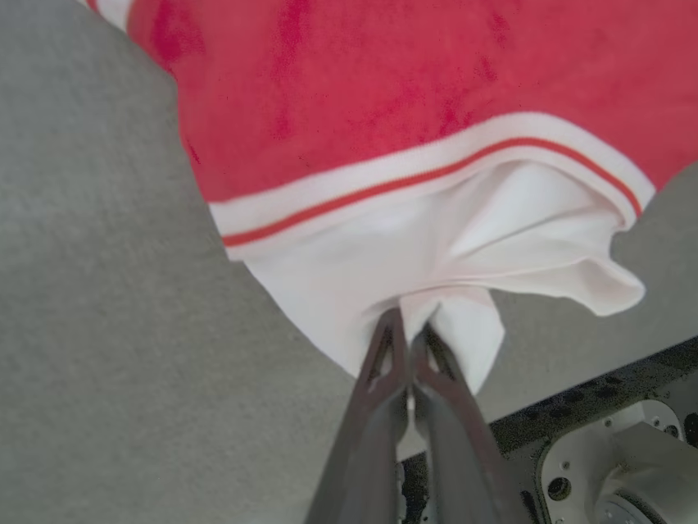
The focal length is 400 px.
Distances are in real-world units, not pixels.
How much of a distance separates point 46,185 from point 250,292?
0.078 metres

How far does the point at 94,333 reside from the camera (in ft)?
0.534

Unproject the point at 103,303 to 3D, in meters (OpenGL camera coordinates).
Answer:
(-0.088, -0.015, -0.160)

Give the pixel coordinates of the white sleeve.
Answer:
(414, 254)

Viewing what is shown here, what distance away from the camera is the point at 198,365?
0.546 ft

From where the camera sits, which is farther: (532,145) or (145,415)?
(145,415)

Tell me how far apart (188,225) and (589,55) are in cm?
15.9

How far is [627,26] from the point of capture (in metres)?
0.134

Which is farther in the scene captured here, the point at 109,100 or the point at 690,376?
the point at 690,376

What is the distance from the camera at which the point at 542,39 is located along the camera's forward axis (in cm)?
13.6

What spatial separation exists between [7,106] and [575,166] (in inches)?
7.84

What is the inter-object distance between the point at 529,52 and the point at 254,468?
19.7cm

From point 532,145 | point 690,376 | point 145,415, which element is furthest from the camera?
point 690,376

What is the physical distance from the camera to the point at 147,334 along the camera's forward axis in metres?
0.163

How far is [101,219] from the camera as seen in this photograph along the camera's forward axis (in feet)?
0.508

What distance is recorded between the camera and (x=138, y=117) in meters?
0.150

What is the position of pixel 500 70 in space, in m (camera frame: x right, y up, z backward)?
(0.054, 0.069, -0.138)

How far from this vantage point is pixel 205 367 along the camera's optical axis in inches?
6.56
